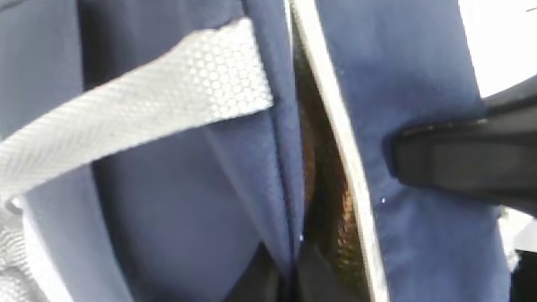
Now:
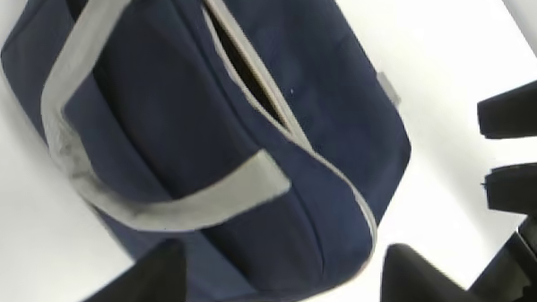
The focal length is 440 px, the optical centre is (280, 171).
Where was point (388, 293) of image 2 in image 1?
on the gripper
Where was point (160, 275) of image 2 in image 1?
on the gripper
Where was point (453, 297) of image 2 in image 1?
on the gripper
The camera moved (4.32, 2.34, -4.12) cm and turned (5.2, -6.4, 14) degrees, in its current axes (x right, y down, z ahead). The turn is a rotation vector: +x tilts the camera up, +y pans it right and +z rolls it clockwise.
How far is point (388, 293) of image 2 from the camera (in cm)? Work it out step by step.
Match in image 1: it moves with the camera, so can't triangulate
Estimated depth ≈ 11.5 cm
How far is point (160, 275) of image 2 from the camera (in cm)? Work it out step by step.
Match in image 1: it moves with the camera, so can't triangulate
Estimated depth ≈ 9.7 cm
